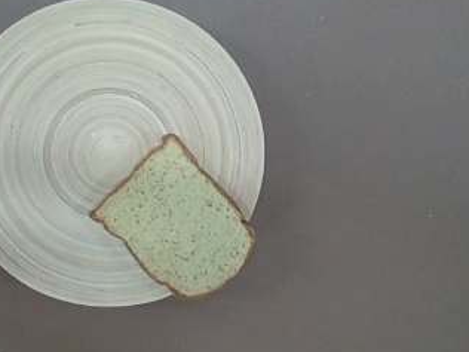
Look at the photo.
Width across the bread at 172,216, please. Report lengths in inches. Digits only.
5.4
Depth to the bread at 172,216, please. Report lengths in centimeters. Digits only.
56.0
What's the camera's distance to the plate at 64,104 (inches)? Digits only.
22.0
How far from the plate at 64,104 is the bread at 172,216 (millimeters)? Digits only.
151
